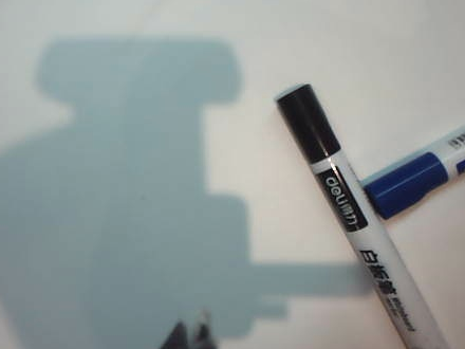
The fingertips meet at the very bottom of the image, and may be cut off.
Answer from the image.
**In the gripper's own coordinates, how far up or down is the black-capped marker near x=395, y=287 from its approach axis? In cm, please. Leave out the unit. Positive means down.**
6.4

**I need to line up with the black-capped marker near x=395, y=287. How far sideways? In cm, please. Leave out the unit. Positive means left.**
-7.3

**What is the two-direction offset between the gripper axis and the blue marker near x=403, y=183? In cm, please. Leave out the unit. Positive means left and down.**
(-7.6, 2.7)

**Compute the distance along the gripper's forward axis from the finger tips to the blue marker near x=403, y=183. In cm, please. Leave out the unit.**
10.1

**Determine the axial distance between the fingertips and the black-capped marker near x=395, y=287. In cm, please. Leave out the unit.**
8.1

